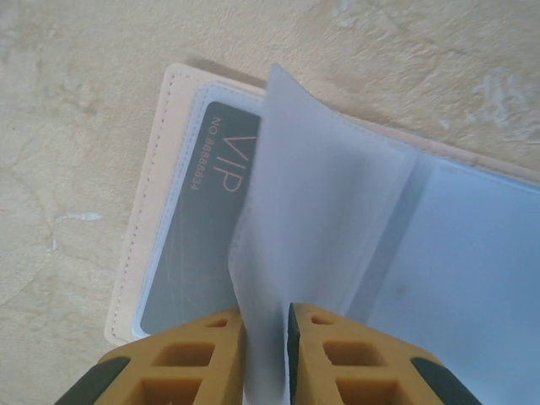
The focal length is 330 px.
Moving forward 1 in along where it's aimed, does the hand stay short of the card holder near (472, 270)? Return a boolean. False
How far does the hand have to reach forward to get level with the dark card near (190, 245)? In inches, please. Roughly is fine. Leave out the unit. 1
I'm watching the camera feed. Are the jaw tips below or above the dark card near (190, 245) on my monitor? Below
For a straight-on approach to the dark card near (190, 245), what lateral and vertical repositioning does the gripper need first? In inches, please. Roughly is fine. 1 left, then 0 up
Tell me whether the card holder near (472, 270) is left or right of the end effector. right
